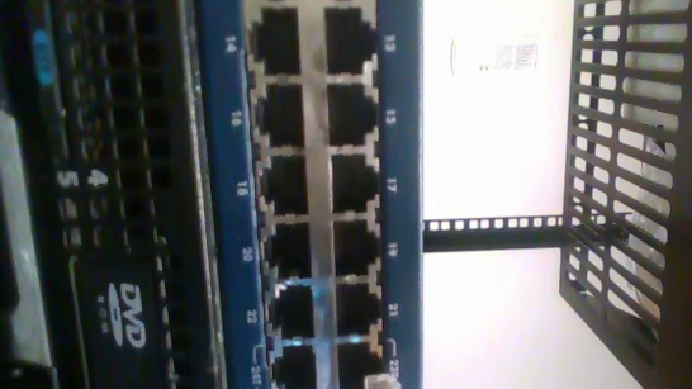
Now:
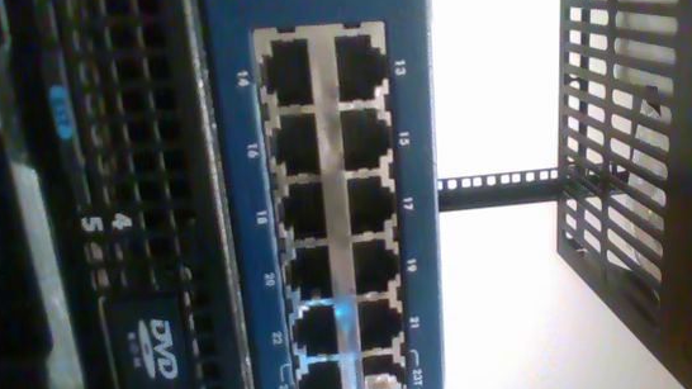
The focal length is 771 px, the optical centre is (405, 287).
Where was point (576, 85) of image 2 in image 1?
[584, 126]
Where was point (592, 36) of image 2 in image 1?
[602, 77]
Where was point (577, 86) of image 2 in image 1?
[585, 127]
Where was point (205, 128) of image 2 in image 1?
[188, 87]
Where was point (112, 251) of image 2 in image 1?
[86, 209]
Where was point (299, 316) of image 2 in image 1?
[276, 295]
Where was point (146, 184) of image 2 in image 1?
[125, 141]
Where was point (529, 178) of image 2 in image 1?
[531, 223]
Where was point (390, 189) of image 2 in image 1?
[375, 168]
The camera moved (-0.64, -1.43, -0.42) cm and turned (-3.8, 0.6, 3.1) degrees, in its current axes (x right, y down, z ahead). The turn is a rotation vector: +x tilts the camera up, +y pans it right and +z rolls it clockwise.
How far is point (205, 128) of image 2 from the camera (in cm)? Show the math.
Match in image 1: (188, 87)
Lens distortion: small
Without the rotation = (188, 87) rotated by (3.8, -0.6, -3.1) degrees = (163, 43)
Shift in y = 43 - 128 = -85 px
Pixels from centre = 43 - 287 = -244 px
Depth = (focal length × move down - pixels from centre × move ahead) / shift = (771 × (-1.43) - (-244) × (-0.42)) / (-85) = (-1102.53 - 102.48) / (-85) = -1205.01 / (-85) = 14.2 cm
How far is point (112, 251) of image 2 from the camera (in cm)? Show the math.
Match in image 1: (86, 209)
Lens distortion: small
Without the rotation = (86, 209) rotated by (3.8, -0.6, -3.1) degrees = (69, 174)
Shift in y = 174 - 251 = -77 px
Pixels from centre = 174 - 287 = -113 px
Depth = (focal length × move down - pixels from centre × move ahead) / shift = (771 × (-1.43) - (-113) × (-0.42)) / (-77) = (-1102.53 - 47.46) / (-77) = -1149.99 / (-77) = 14.9 cm
